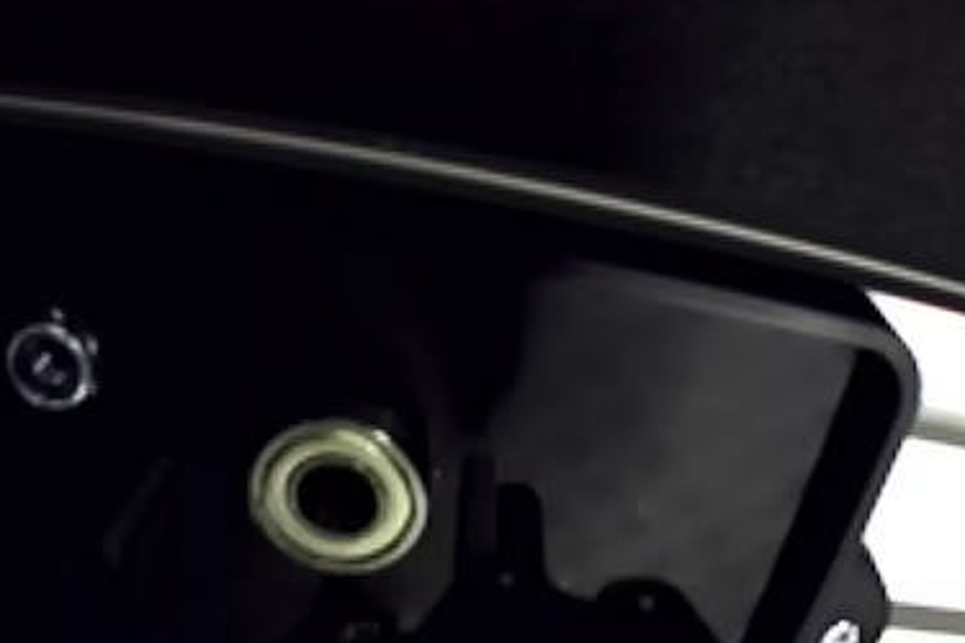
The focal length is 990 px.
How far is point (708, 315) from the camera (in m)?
0.17
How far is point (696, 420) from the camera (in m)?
0.18
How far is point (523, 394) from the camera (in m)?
0.18
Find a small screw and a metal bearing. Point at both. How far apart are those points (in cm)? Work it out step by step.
Small screw: pixel (842, 636), depth ≈ 20.4 cm
Metal bearing: pixel (338, 446), depth ≈ 17.9 cm
Difference across the image ≈ 11.4 cm
Depth difference = 20.4 − 17.9 = 2.5 cm
Distance = √(difference across the image² + depth difference²) = √(11.4² + 2.5²) = 11.7 cm
